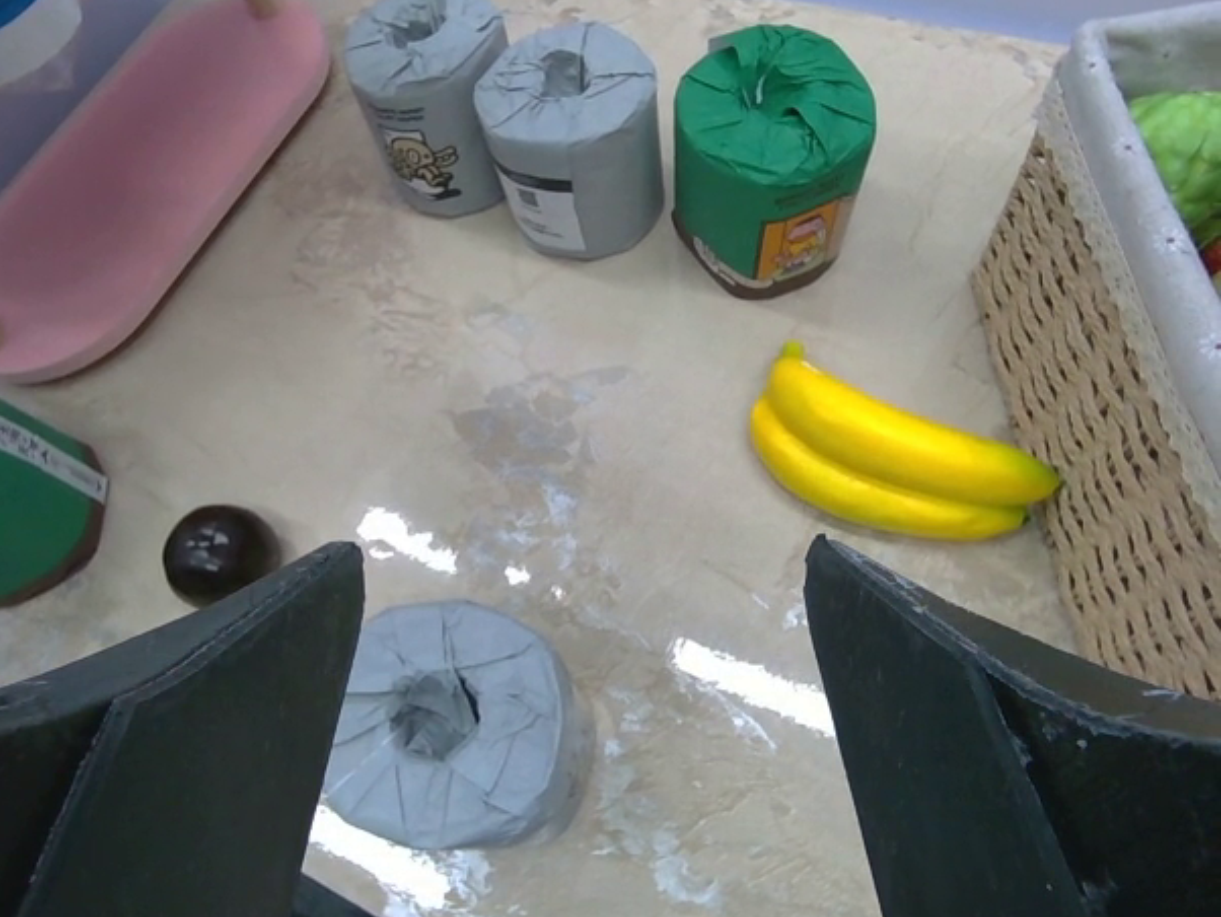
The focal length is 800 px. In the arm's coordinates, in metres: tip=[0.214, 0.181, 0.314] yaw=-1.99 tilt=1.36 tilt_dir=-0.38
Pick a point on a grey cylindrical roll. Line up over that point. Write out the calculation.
Grey cylindrical roll: pixel (564, 102)
Where the gripper would land: (672, 761)
Offset right in the image ≈ -0.040 m
Offset up in the image ≈ 0.347 m
Image right, in the arm's axes = (cos(yaw), sin(yaw)) = (cos(-1.99), sin(-1.99)) = (-0.407, -0.913)
Image up, in the arm's axes = (-sin(yaw), cos(yaw)) = (0.913, -0.407)
Move = offset right × image right + offset up × image up = -0.040 × (-0.407, -0.913) + 0.347 × (0.913, -0.407) = (0.333, -0.105) m
Target = tip + move = (0.214, 0.181) + (0.333, -0.105) = (0.547, 0.076) m
Length of the move = √(0.333² + (-0.105)²) = 0.349 m
Already lined up (within 0.02 m)? 0.349 ≥ 0.02, so no
